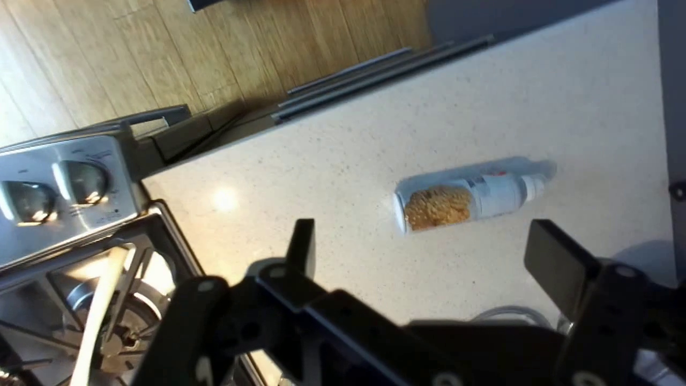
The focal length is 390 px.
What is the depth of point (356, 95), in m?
0.512
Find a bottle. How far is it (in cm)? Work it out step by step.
Location: (461, 200)
Edge pixels: (396, 209), (543, 190)
Span in pixels = √((543 - 396)² + (209 - 190)²) = 148 px
Real span ≈ 19.4 cm
Depth = focal length × real span / span in pixels = 390 × 19.4 / 148 = 51.1 cm
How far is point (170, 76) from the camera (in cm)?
137.5
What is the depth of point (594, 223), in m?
0.561
